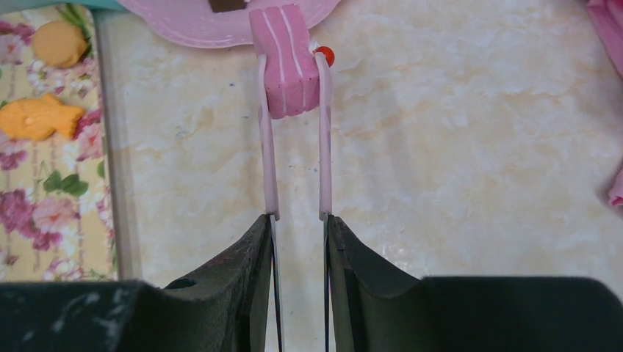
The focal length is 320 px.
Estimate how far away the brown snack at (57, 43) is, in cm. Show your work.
Real size ~ 4.4 cm
Opposite edges: (34, 33), (82, 54)
Apparent size = sqrt((82 - 34)**2 + (54 - 33)**2) = 52 px
Depth = focal length * real size / apparent size = 320 * 4.4 / 52 = 27.1 cm
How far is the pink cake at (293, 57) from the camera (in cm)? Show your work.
Real size ~ 2.7 cm
Opposite edges: (266, 64), (312, 54)
Apparent size = sqrt((312 - 266)**2 + (64 - 54)**2) = 47 px
Depth = focal length * real size / apparent size = 320 * 2.7 / 47 = 18.4 cm
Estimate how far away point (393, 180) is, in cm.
26.4
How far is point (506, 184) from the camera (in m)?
0.261
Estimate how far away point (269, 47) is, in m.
0.179
